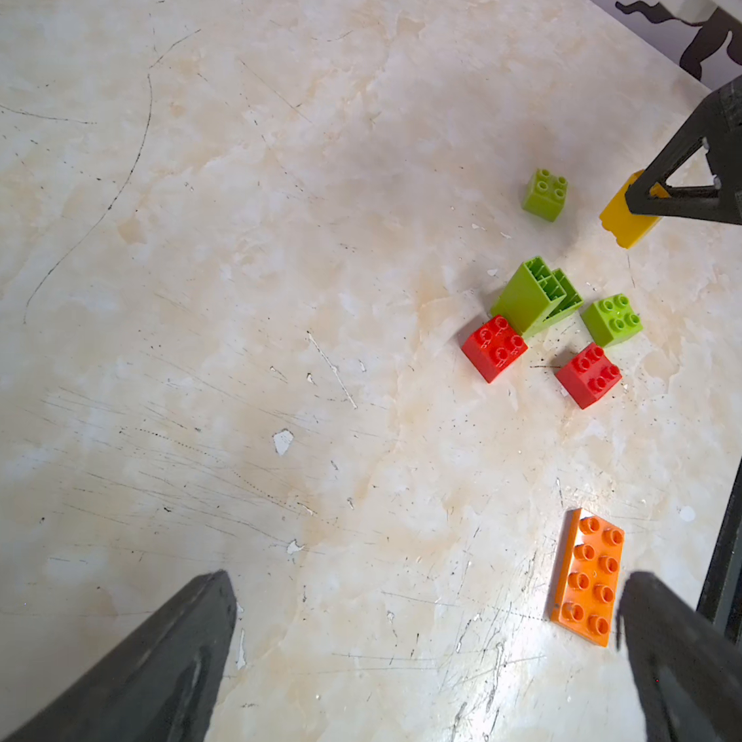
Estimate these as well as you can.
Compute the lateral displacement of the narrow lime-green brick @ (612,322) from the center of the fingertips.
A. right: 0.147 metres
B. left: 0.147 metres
A

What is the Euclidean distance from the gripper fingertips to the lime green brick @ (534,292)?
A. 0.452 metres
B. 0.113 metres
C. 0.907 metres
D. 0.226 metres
D

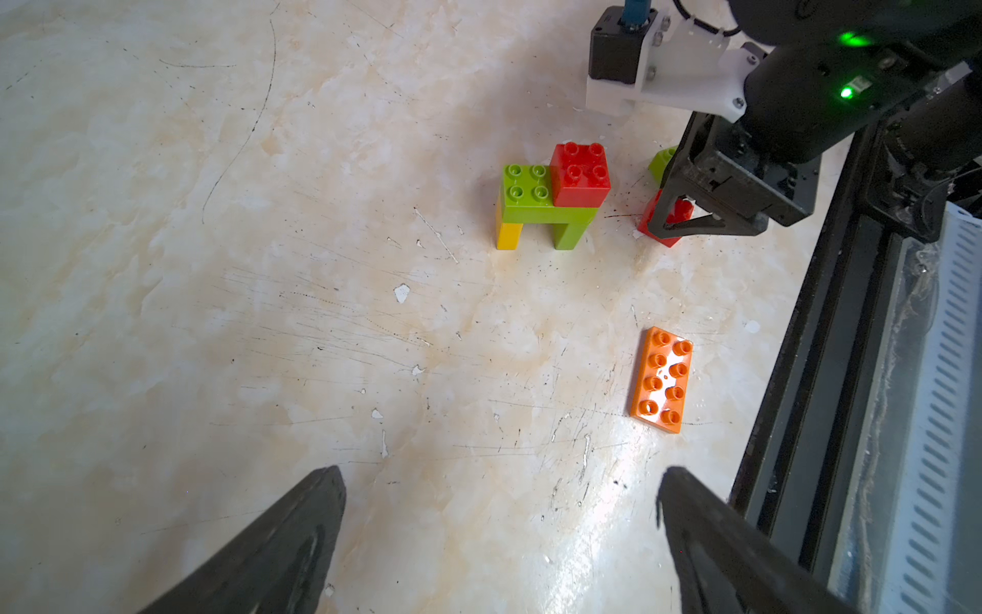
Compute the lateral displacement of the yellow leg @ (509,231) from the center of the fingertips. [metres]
right: 0.011 metres

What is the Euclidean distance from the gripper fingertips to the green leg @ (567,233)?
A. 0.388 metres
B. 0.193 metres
B

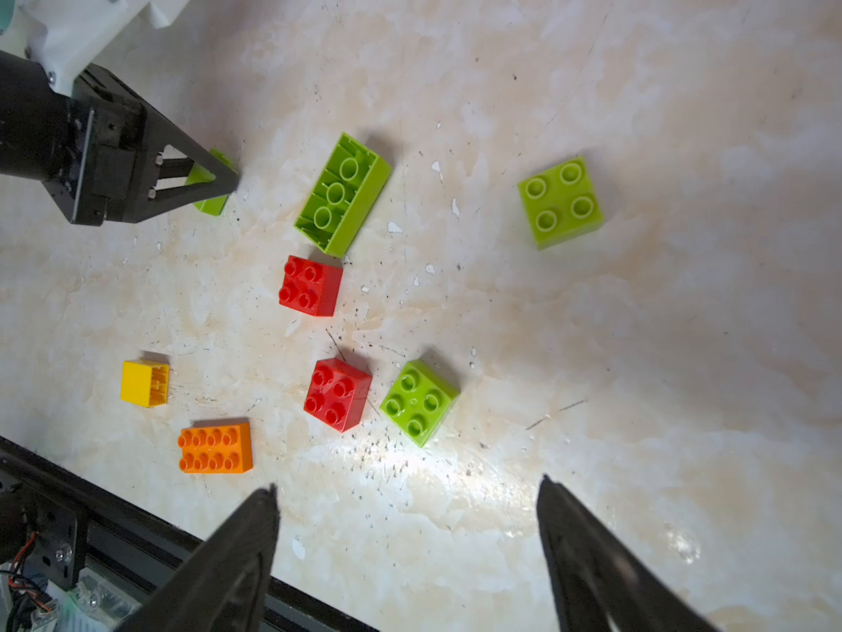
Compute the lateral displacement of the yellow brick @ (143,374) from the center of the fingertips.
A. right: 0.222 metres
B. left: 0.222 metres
B

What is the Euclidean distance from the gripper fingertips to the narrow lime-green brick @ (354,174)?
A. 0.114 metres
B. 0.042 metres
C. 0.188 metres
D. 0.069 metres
C

